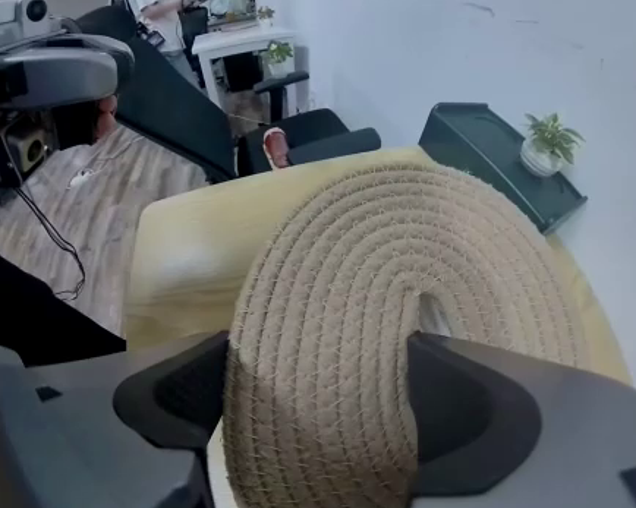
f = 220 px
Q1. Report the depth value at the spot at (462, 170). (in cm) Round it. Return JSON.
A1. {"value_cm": 27}

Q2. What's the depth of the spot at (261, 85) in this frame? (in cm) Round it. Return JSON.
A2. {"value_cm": 72}

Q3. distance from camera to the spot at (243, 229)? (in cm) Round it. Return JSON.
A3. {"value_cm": 26}

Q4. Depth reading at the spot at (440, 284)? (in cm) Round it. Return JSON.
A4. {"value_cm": 10}

